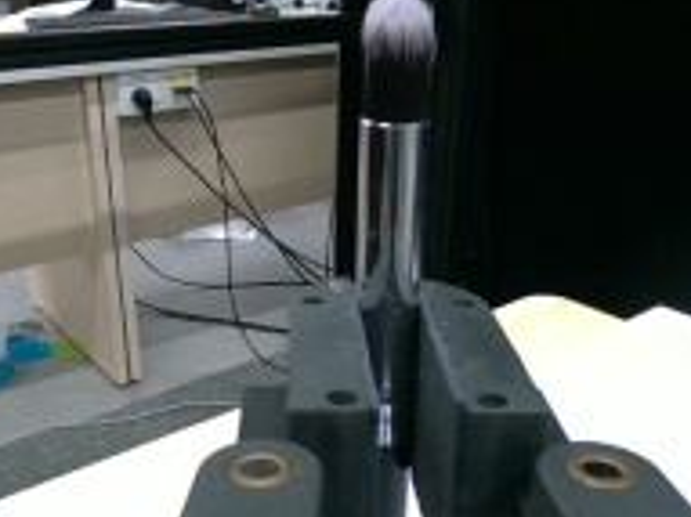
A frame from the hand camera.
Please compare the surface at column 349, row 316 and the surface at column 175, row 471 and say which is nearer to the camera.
The closer one is the surface at column 349, row 316.
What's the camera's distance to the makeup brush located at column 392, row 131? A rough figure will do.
4 inches or so.
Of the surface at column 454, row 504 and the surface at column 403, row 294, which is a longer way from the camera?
The surface at column 403, row 294.
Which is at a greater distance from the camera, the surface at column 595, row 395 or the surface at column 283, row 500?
I'd go with the surface at column 595, row 395.
